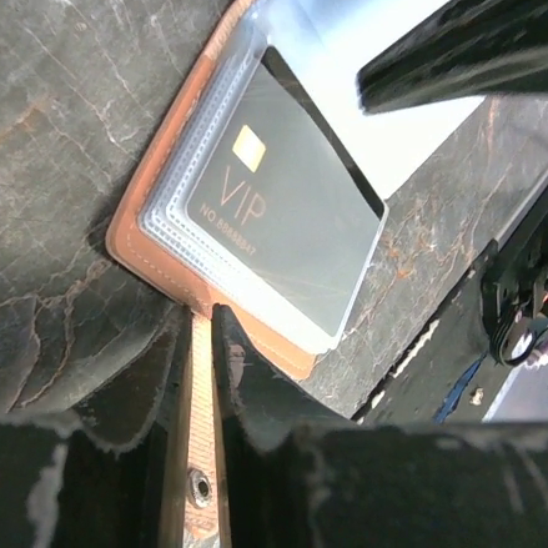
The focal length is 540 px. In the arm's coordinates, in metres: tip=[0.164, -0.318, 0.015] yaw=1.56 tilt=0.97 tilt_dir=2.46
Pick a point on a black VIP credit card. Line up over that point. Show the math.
Black VIP credit card: at (285, 204)
Where the gripper would land: (181, 311)
Error right in the picture ≈ 0.028 m
Error up in the picture ≈ 0.029 m
Picture right, in the arm's axes = (cos(yaw), sin(yaw)) = (cos(1.56), sin(1.56)) = (0.011, 1.000)
Picture up, in the arm's axes = (-sin(yaw), cos(yaw)) = (-1.000, 0.011)
Move = error right * picture right + error up * picture up = 0.028 * (0.011, 1.000) + 0.029 * (-1.000, 0.011) = (-0.029, 0.028) m
Goal = tip + move = (0.164, -0.318) + (-0.029, 0.028) = (0.135, -0.290) m
Distance to move = sqrt((-0.029)^2 + 0.028^2) = 0.040 m
Lined up before the move (within 0.02 m)? 0.040 >= 0.02, so no
